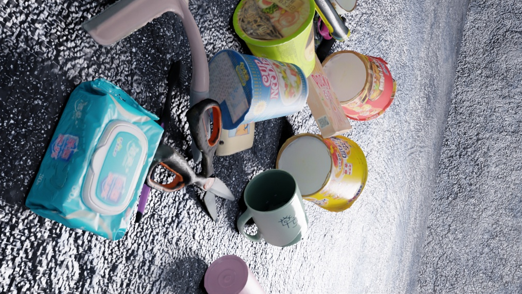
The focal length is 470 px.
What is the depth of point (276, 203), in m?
0.699
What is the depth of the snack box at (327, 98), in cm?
80.8
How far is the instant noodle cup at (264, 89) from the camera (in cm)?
60.1
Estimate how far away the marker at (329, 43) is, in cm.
95.0
